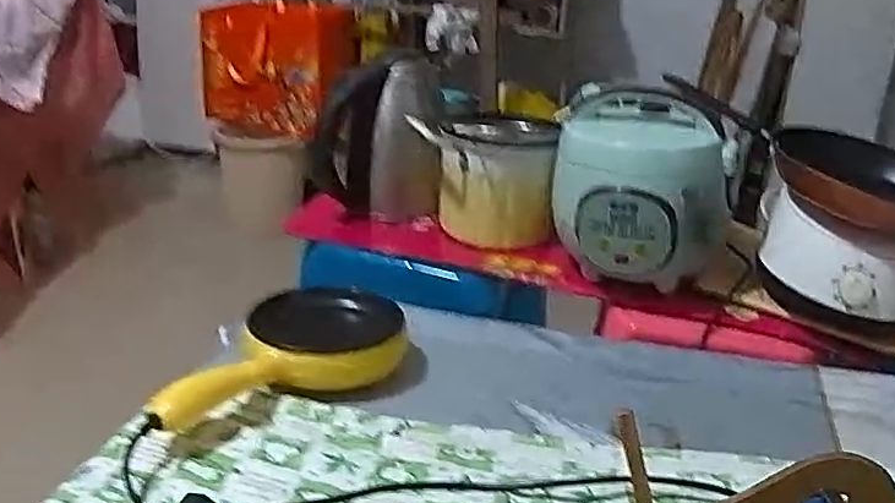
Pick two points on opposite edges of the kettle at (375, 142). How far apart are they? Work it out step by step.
Actual size ≈ 21.6 cm
Endpoints: (374, 218), (377, 60)
Apparent size = √((377 − 374)² + (218 − 60)²) = 158 px
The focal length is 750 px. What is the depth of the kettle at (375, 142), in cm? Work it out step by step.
Distance = focal length × actual size / apparent size = 750 × 21.6 / 158 = 102.5 cm
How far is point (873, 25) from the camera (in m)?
1.921
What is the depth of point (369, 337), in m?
0.665
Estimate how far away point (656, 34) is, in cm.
226.7
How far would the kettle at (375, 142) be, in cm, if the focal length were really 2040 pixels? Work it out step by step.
Distance = focal length × actual size / apparent size = 2040 × 21.6 / 158 = 278.9 cm
